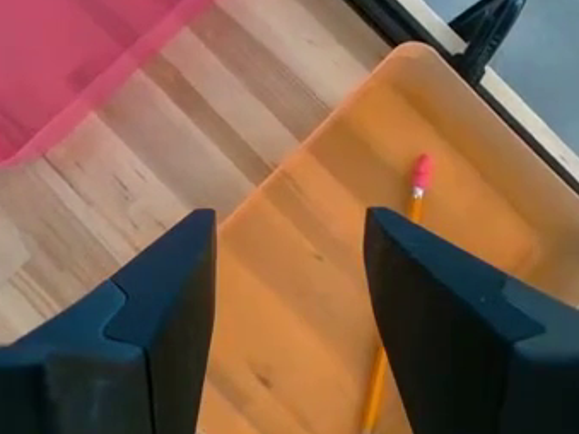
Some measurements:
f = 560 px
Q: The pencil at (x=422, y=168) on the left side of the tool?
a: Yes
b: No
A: b
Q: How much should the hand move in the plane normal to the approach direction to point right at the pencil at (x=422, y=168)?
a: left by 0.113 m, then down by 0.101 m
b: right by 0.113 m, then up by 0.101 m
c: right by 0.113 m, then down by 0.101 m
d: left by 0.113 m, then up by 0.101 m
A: c
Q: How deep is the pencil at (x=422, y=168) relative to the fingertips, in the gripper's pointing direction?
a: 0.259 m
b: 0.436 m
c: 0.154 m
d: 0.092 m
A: a
